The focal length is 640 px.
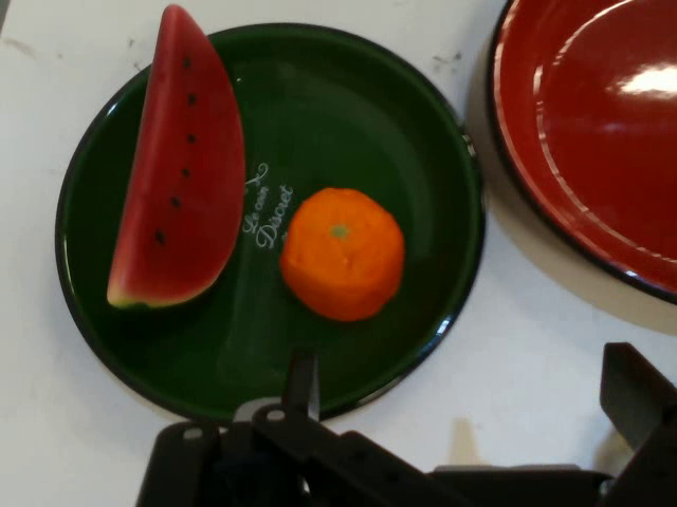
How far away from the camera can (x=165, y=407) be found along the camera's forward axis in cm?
30.4

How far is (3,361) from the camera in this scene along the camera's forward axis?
0.349 meters

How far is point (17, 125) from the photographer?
39.9 centimetres

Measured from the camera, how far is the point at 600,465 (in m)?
0.306

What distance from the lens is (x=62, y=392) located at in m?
0.340

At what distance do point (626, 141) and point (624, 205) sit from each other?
3.9 cm

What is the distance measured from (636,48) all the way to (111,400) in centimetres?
35.1

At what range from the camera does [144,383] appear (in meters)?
0.306

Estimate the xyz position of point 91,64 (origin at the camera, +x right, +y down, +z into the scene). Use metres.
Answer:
(-0.157, -0.119, 0.409)

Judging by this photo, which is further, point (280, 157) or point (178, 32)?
point (280, 157)

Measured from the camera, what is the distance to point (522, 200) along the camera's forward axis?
1.159ft

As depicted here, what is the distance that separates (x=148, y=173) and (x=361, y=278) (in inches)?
4.31

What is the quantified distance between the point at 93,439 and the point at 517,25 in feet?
1.042

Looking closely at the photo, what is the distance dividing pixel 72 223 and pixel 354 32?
20.3 cm

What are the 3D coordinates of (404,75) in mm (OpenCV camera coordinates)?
(35, -97, 349)

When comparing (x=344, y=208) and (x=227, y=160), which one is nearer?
(x=344, y=208)

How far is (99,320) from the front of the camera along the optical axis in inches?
12.83

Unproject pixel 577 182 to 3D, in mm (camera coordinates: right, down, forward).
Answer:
(127, -38, 345)

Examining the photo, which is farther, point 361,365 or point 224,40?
point 224,40

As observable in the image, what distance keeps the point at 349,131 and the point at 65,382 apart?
20.8cm

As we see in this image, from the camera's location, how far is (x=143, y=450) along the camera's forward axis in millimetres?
327
